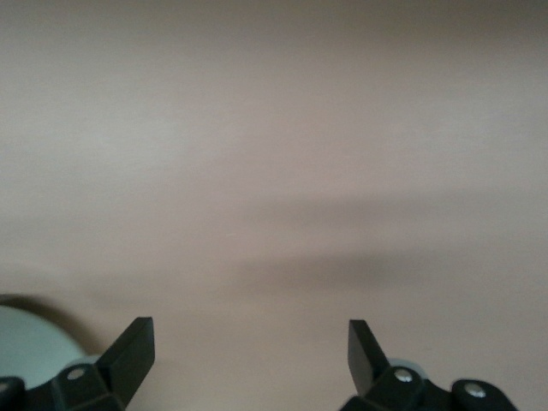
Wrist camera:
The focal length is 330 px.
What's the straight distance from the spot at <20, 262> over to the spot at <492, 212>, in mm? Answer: Approximately 556 mm.
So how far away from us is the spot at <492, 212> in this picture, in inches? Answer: Approximately 16 in.
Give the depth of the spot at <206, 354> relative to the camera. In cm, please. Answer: Approximately 40 cm.
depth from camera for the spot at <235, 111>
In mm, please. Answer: Approximately 367 mm.
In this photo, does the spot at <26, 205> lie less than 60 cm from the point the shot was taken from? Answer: Yes.
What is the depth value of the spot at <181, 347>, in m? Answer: Approximately 0.39 m.
